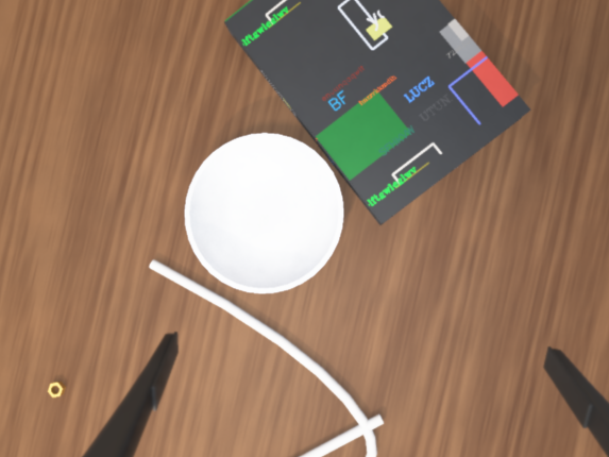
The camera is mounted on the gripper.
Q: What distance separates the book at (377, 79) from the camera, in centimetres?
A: Around 37.8 cm.
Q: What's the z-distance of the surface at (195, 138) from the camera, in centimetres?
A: Around 40.9 cm.
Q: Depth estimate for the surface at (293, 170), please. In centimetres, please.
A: Around 39.3 cm.
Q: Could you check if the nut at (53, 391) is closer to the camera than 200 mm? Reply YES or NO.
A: NO.
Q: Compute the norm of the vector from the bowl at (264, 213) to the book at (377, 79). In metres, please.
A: Around 0.119 m.
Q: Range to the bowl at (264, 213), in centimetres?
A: Around 39.8 cm.
